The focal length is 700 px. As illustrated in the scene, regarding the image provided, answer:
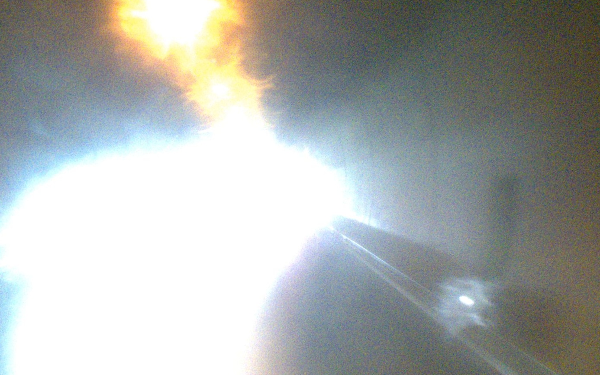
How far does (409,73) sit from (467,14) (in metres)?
5.37

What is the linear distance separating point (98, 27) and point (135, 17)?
1228 mm

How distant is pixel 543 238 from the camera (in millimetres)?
9665

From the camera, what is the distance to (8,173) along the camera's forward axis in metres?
17.2

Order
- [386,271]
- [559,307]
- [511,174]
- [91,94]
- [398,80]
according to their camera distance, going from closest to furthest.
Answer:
[559,307] < [511,174] < [386,271] < [398,80] < [91,94]

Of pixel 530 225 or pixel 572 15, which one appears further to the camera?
pixel 530 225

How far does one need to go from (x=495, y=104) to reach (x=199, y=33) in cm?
770

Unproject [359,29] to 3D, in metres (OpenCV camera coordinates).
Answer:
(1.38, -3.47, 16.08)

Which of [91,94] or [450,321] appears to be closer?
[450,321]

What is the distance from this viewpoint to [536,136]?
401 inches

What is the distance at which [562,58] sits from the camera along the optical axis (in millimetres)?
9145

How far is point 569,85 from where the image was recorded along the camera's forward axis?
8.93 m

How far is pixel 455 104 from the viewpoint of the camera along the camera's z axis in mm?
14454

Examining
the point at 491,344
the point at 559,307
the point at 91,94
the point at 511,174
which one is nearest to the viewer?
the point at 491,344

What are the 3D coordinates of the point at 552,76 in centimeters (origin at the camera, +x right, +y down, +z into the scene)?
(343, -144, 954)

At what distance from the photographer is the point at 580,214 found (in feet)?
29.4

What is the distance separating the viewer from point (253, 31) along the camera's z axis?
16260mm

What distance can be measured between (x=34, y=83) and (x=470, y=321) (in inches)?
541

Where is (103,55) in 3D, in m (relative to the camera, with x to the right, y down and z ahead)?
(-5.19, -3.33, 18.38)

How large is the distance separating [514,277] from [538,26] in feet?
11.6

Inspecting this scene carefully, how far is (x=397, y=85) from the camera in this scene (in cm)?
1952

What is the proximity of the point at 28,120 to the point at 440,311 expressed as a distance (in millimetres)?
13635

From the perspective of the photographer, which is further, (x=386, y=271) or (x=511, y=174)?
(x=386, y=271)
